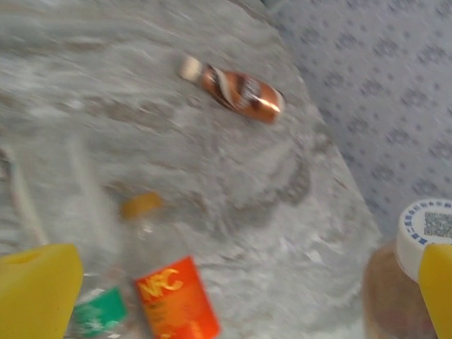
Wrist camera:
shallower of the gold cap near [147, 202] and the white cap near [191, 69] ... The gold cap.
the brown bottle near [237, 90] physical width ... 5.3 cm.
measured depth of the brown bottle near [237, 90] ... 49.9 cm.
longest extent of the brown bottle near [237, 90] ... 16.5 cm.
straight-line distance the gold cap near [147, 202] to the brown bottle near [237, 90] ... 20.7 cm.
